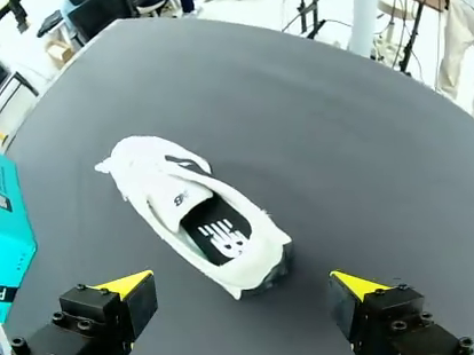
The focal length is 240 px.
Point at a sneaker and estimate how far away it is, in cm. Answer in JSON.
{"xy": [226, 236], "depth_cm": 25.2}
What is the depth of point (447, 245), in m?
0.224
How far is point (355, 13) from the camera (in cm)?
61.4
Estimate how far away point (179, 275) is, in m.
0.282
